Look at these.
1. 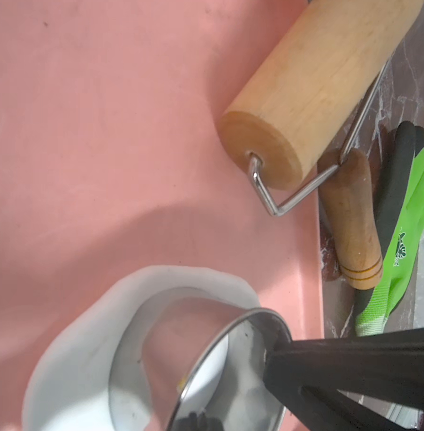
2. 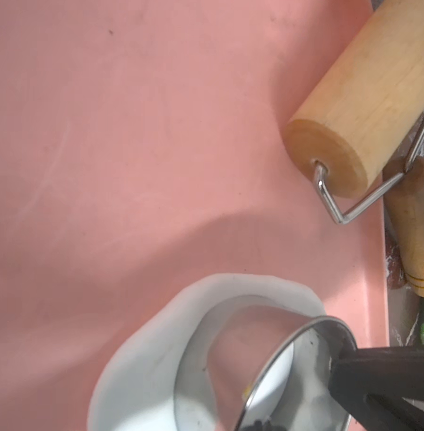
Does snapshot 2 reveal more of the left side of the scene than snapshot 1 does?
Yes.
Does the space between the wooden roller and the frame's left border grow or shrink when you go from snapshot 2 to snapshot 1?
Shrink.
